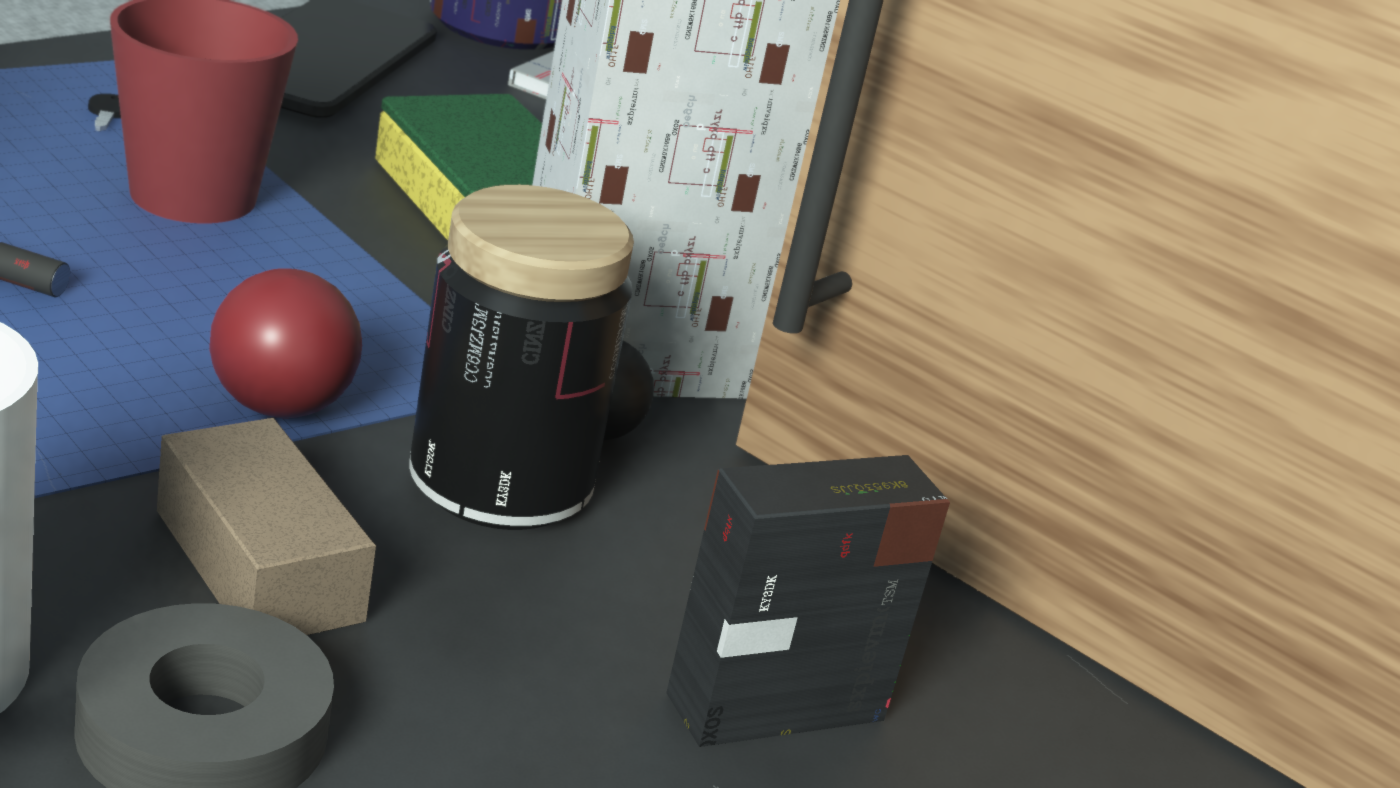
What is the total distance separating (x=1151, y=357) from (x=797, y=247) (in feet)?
0.409

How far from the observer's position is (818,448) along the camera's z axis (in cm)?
72.7

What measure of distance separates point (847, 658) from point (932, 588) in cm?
10.5

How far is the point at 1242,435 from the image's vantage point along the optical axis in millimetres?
613

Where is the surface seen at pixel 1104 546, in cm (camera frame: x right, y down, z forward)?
(13.8, 5.2, 65.7)

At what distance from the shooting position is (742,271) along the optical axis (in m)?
0.760

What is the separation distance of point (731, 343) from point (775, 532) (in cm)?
22.5

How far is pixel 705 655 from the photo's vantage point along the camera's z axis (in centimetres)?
58.7

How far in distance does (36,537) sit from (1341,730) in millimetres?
424

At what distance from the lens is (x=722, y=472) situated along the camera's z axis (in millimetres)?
572

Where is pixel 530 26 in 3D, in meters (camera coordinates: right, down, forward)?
(-0.096, -0.207, 1.088)

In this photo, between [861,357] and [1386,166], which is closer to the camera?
[1386,166]

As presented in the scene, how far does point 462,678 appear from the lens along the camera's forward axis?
0.603 metres

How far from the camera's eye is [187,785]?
1.719 ft

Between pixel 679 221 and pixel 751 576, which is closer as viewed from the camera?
pixel 751 576

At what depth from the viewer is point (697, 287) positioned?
75.8cm

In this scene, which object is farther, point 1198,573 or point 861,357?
point 861,357
